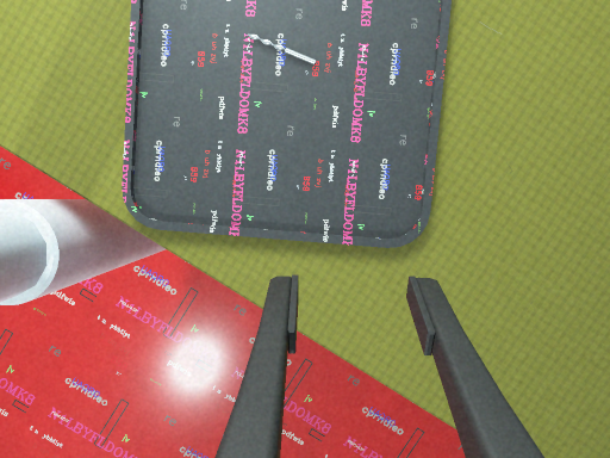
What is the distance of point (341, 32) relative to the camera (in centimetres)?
37.5

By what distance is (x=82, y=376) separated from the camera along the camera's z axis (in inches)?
46.74

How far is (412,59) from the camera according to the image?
0.376 metres

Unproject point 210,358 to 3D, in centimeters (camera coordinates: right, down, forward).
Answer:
(-25.3, 34.5, 118.4)

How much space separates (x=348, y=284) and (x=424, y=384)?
0.376 ft

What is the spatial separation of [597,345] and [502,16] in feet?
0.988

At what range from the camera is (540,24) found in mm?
378

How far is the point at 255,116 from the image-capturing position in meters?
0.380

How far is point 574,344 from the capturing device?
397 millimetres

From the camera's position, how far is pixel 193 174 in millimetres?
383

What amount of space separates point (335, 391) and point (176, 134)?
0.982 metres

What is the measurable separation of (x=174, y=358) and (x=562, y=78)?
1.094m

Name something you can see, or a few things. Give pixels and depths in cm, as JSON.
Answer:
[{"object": "tray", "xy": [285, 118], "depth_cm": 38.0}]

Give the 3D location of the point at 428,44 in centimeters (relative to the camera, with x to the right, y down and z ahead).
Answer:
(10.5, -15.6, 37.6)

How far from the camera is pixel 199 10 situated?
373 millimetres

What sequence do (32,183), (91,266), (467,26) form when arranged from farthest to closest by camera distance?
(32,183) > (91,266) > (467,26)

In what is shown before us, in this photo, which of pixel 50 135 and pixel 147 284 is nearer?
pixel 50 135

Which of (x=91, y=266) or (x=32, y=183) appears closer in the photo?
(x=91, y=266)
